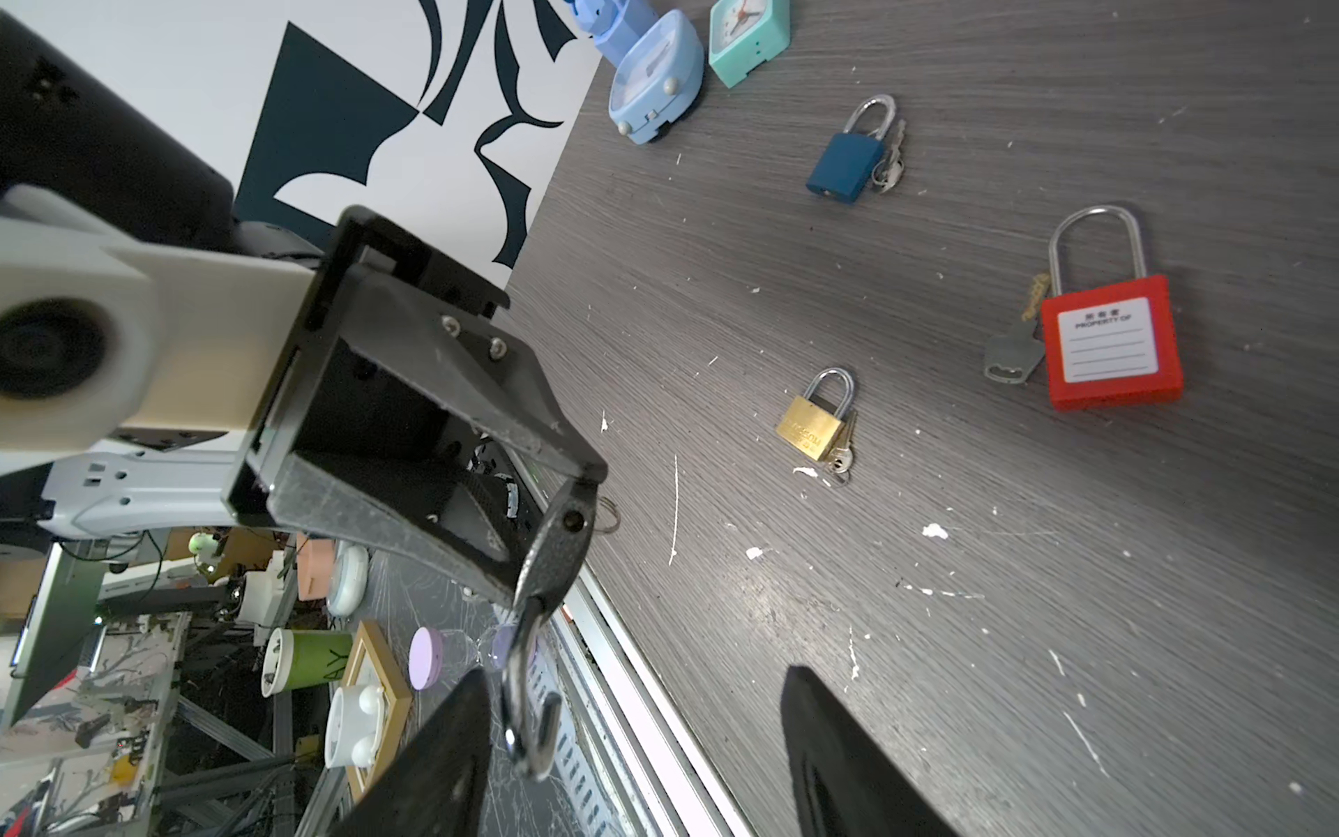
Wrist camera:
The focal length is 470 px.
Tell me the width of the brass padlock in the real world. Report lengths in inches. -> ~1.3 inches
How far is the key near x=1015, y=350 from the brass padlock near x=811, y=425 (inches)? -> ~4.1 inches
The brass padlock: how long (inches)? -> ~2.1 inches
